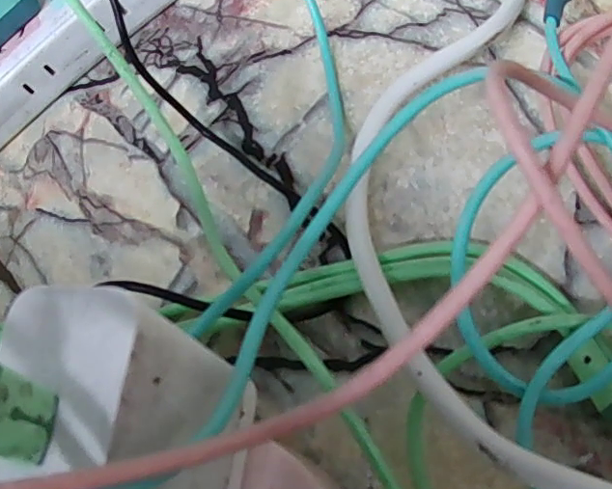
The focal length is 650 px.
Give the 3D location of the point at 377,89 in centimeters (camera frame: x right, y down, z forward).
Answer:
(2.5, -5.2, 21.4)

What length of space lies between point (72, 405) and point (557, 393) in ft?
0.363

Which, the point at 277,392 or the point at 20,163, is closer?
the point at 277,392

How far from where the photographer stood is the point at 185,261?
213 mm

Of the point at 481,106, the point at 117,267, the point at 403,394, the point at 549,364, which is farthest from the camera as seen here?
the point at 117,267

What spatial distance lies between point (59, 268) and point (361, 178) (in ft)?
0.395

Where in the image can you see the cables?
(334, 112)

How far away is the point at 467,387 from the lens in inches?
6.46

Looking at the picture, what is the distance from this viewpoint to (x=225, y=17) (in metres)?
0.258

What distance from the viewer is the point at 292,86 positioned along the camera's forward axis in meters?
0.228

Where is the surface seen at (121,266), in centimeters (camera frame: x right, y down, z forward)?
(-6.5, 0.7, 22.2)

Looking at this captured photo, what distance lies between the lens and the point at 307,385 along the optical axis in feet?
0.591

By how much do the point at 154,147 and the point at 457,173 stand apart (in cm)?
11.5

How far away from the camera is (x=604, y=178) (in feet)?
0.559

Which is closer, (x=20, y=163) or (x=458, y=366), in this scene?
(x=458, y=366)

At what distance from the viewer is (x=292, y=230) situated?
0.655 ft

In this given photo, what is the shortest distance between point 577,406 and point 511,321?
0.097ft

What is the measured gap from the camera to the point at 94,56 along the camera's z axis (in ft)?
0.890
